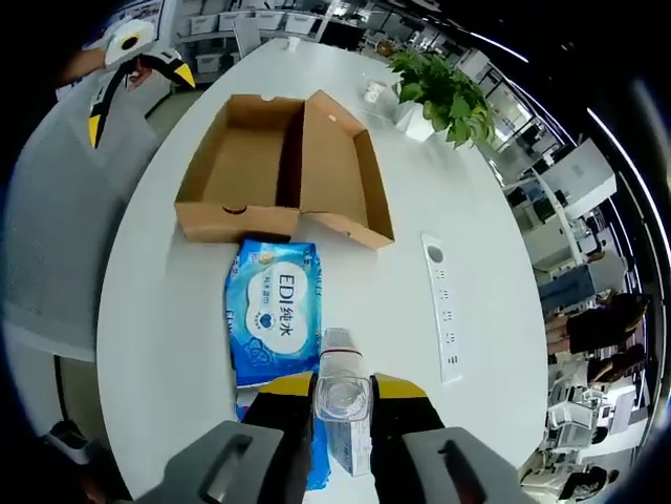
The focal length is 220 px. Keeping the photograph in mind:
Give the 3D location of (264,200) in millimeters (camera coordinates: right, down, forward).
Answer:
(-126, -113, 329)

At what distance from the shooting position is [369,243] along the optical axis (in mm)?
327

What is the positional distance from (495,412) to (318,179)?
61.0cm

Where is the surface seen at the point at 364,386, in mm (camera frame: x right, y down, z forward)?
(10, 57, 97)

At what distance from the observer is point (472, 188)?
2.053 ft

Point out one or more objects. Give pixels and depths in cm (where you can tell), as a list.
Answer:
- table [419,314]: 36.1 cm
- wipes packs [272,320]: 24.0 cm
- clear bottle [340,387]

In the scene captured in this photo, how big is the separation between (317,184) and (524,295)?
28.09 inches

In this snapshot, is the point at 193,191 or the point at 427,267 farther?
the point at 427,267

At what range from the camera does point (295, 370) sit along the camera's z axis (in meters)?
0.227

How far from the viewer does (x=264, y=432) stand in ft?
0.169

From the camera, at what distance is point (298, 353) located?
0.781 ft

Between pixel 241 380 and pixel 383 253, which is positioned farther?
pixel 383 253

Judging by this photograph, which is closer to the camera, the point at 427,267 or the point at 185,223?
the point at 185,223

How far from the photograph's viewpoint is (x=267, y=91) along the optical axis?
0.455m

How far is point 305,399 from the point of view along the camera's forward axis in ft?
0.255

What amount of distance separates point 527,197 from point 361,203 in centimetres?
395.1

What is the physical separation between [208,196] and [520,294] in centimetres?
83.7

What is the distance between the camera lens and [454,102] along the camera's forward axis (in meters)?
0.370
